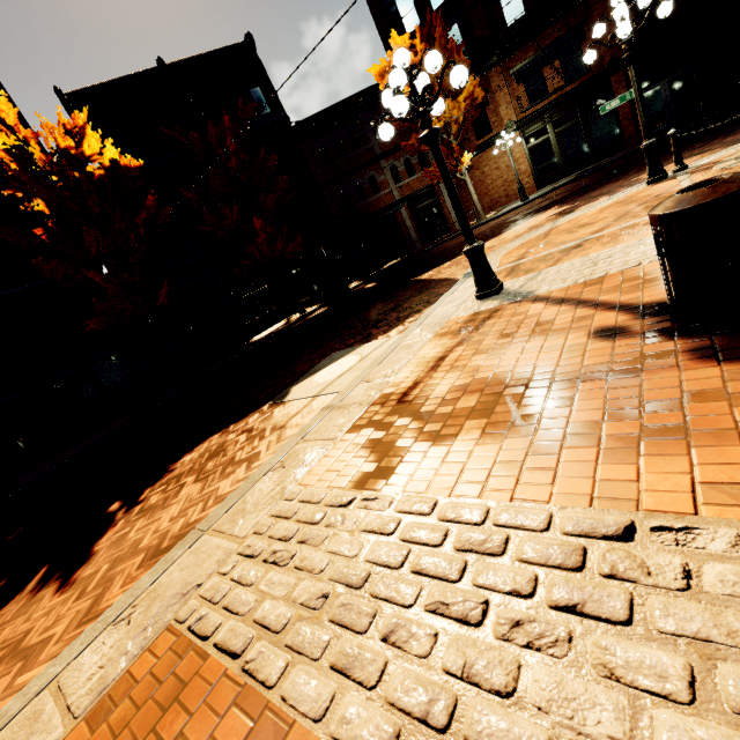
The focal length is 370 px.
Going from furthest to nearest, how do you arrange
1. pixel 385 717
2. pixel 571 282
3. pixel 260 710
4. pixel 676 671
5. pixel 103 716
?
pixel 571 282, pixel 103 716, pixel 260 710, pixel 385 717, pixel 676 671

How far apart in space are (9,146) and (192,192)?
6.87 metres

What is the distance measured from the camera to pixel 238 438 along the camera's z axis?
5.88 meters

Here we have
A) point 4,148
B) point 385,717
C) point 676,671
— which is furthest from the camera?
point 4,148

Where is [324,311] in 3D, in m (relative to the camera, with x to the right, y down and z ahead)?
(-2.22, -2.84, 17.98)

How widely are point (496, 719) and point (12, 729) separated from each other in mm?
2950

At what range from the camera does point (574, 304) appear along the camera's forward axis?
4199 millimetres

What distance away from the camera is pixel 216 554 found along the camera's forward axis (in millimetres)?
2926

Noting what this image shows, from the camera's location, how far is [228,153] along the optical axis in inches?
669

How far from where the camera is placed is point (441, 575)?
184 centimetres

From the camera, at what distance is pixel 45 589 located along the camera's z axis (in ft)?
13.6

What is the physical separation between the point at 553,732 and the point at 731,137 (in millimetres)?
14357

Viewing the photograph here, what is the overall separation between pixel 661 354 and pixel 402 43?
70.6ft

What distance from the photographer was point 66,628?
3.24 m

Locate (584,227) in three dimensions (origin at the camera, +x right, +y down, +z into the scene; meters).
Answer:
(4.36, -2.90, 7.52)

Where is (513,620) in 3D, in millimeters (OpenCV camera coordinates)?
(583, 1014, 1499)

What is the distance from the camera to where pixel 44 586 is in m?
4.23

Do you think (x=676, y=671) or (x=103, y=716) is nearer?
(x=676, y=671)

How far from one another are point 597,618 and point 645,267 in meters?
4.21

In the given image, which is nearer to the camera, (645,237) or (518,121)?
(645,237)

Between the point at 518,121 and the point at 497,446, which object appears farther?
the point at 518,121

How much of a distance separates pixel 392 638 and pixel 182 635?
1534 millimetres

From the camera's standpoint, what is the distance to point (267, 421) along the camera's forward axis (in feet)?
19.7
